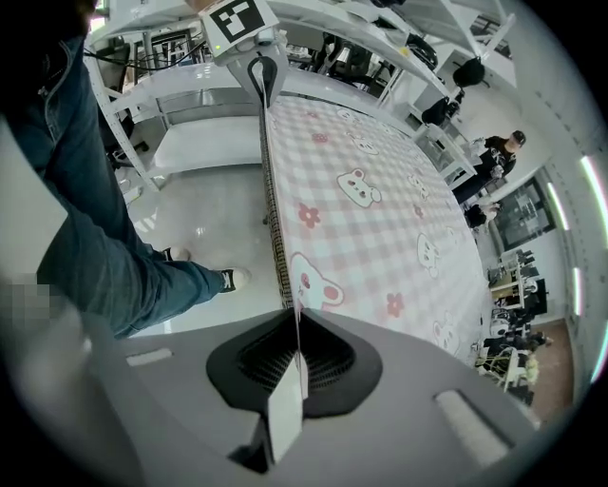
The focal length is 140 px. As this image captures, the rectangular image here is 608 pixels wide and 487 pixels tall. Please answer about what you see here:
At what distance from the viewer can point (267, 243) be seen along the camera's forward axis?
0.838m

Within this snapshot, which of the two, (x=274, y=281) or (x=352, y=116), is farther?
(x=274, y=281)

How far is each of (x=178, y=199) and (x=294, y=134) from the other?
98.8cm

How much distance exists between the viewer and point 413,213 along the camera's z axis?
25.5 centimetres

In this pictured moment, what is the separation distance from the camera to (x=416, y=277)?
0.640 feet

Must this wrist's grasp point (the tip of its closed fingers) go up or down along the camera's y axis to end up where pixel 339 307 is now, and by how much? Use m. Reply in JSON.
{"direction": "down", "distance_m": 0.022}

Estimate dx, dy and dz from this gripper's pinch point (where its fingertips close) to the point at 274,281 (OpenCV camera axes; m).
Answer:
(-0.149, 0.177, 0.664)

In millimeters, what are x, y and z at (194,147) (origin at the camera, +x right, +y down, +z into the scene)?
(-712, -606, 720)

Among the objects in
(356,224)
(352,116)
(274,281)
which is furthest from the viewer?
(274,281)

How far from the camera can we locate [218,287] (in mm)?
596

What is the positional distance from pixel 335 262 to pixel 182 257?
839 mm

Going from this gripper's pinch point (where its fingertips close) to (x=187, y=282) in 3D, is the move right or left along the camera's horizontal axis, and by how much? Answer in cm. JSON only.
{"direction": "left", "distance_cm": 39.2}

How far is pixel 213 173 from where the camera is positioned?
906mm

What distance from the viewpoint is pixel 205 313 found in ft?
2.022

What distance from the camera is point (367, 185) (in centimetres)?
24.3

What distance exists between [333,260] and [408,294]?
5.28 inches

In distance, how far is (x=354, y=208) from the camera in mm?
210

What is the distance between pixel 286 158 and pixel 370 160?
7.79 inches

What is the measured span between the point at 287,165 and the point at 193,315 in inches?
33.11

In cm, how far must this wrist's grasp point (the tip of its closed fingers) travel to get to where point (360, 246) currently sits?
12.5

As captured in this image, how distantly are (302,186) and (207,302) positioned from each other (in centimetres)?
78.0

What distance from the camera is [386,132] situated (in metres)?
0.402

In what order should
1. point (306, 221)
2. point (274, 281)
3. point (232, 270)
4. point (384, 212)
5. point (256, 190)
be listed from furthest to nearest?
point (256, 190) → point (274, 281) → point (232, 270) → point (384, 212) → point (306, 221)

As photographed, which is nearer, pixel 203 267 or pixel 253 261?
pixel 203 267

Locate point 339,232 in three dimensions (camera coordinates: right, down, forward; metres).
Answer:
(0.049, -0.009, 0.185)

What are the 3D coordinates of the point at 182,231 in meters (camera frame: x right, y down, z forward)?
(-0.726, -0.048, 0.727)

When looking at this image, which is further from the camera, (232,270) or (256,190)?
(256,190)
